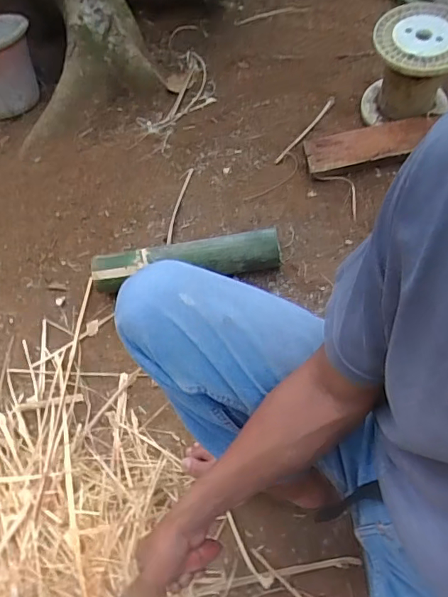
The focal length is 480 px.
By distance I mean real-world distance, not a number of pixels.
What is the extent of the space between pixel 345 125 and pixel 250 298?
823mm

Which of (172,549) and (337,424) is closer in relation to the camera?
(337,424)

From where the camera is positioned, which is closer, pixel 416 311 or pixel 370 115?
pixel 416 311

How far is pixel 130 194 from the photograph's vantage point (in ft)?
3.776

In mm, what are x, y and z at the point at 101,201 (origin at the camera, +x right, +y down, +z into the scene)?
(-291, -229, 1150)

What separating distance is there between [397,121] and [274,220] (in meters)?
0.365

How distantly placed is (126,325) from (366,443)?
28.7 cm

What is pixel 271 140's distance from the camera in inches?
47.01

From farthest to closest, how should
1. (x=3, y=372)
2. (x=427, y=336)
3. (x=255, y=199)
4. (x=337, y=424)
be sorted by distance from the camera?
(x=255, y=199) > (x=3, y=372) > (x=337, y=424) > (x=427, y=336)

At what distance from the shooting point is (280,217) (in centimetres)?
107.0

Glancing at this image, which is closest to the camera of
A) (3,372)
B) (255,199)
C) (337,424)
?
(337,424)

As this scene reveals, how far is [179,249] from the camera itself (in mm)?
952

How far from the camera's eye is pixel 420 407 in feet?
1.049

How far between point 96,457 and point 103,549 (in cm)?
14.5

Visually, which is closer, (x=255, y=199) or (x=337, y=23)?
(x=255, y=199)

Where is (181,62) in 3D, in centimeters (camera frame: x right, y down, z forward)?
(-12.2, -68.0, 139.7)

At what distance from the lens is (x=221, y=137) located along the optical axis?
1225 mm

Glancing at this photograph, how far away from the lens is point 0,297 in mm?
1026

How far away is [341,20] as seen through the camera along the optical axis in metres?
1.422

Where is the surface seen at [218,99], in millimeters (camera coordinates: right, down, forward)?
(-15, -539, 1306)

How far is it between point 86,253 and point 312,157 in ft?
1.809

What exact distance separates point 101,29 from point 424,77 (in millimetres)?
831

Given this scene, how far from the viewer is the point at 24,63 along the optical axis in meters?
1.270
